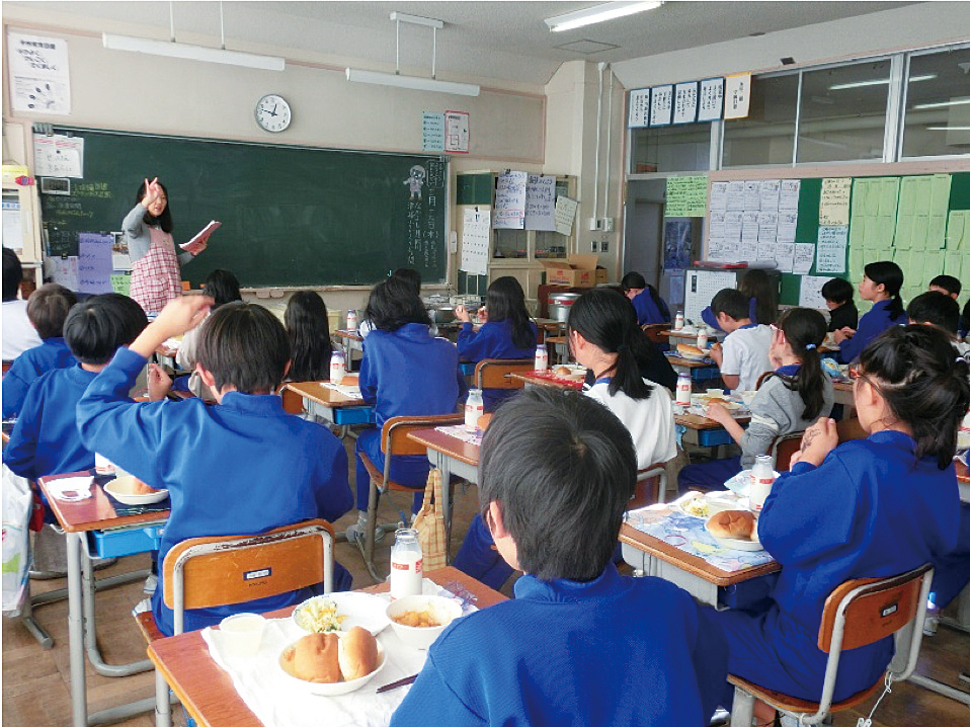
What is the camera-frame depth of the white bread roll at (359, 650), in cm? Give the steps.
Edges: (357, 626), (357, 679)
Real span across the view ≈ 9.1 cm
Apparent span = 679 − 626 = 53 px
Focal length ≈ 810 px
Depth = focal length × real span / apparent span = 810 × 9.1 / 53 = 139.1 cm
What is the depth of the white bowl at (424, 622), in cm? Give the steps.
Edges: (386, 613), (462, 613)
Real span across the view ≈ 14.9 cm
Apparent span = 462 − 386 = 76 px
Depth = focal length × real span / apparent span = 810 × 14.9 / 76 = 158.8 cm
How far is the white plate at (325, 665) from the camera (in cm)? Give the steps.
Edges: (281, 670), (382, 655)
Real span across the view ≈ 17.0 cm
Apparent span = √((382 − 281)² + (670 − 655)²) = 102 px
Depth = focal length × real span / apparent span = 810 × 17.0 / 102 = 135.0 cm
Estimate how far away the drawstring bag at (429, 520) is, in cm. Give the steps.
Edges: (431, 469), (438, 569)
Real span across the view ≈ 29.4 cm
Apparent span = √((438 − 431)² + (569 − 469)²) = 100 px
Depth = focal length × real span / apparent span = 810 × 29.4 / 100 = 238.1 cm
